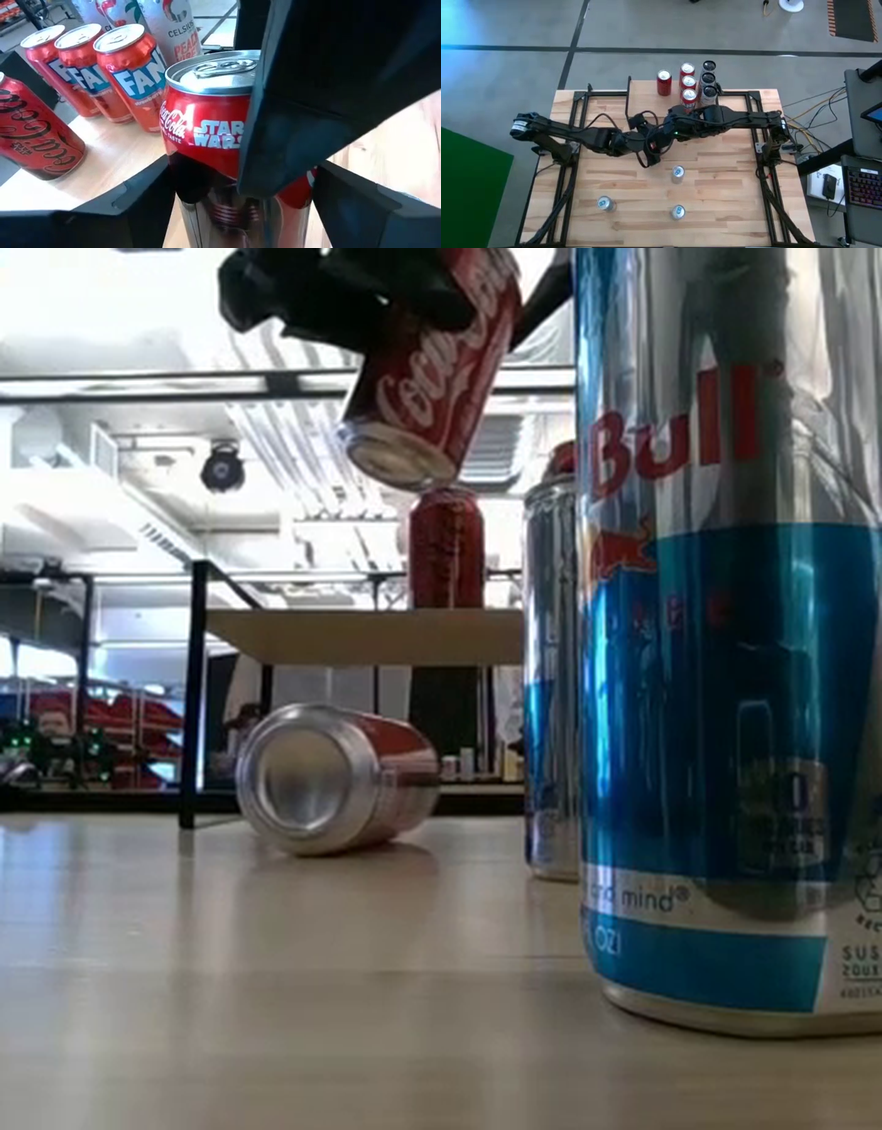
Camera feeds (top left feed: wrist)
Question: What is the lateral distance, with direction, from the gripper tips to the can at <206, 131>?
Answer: Left: 1.5 cm

